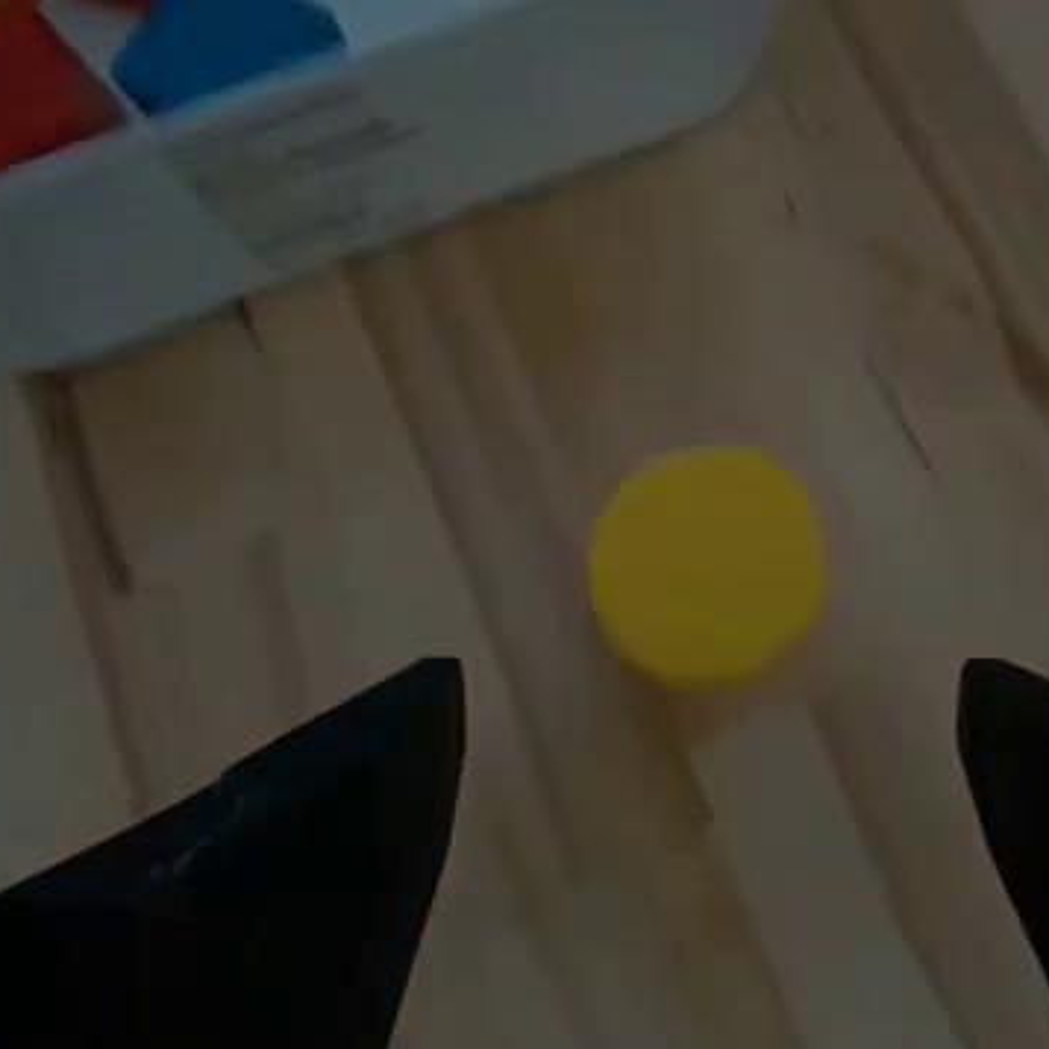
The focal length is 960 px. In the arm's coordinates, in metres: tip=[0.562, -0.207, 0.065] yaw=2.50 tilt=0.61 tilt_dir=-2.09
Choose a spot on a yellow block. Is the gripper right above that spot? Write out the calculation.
Yellow block: at (706, 568)
Where the gripper would land: (722, 695)
Offset right in the picture ≈ -0.002 m
Offset up in the picture ≈ 0.015 m
Picture right, in the arm's axes = (cos(yaw), sin(yaw)) = (cos(2.50), sin(2.50)) = (-0.801, 0.598)
Picture up, in the arm's axes = (-sin(yaw), cos(yaw)) = (-0.598, -0.801)
Move = offset right × picture right + offset up × picture up = -0.002 × (-0.801, 0.598) + 0.015 × (-0.598, -0.801) = (-0.007, -0.013) m
New position = tip + move = (0.562, -0.207) + (-0.007, -0.013) = (0.555, -0.220) m
Length of the move = √((-0.007)² + (-0.013)²) = 0.015 m
Lined up (within 0.02 m)? 0.015 < 0.02, so yes
